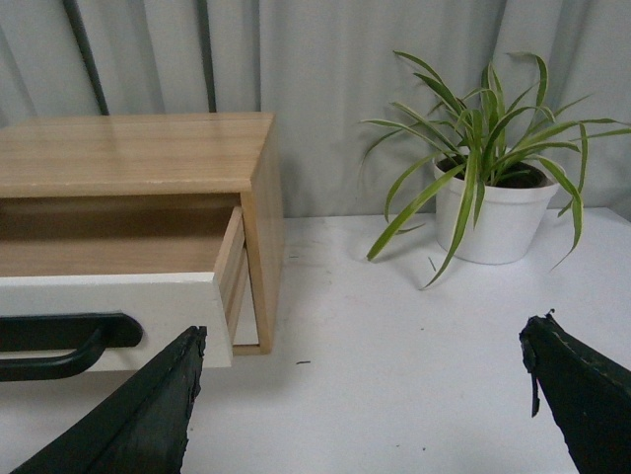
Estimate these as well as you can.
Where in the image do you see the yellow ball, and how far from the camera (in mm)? no yellow ball in this image
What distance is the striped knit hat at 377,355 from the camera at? not in view
Any idea how far the surface at 255,452 is from the drawer at 109,316? 186 millimetres
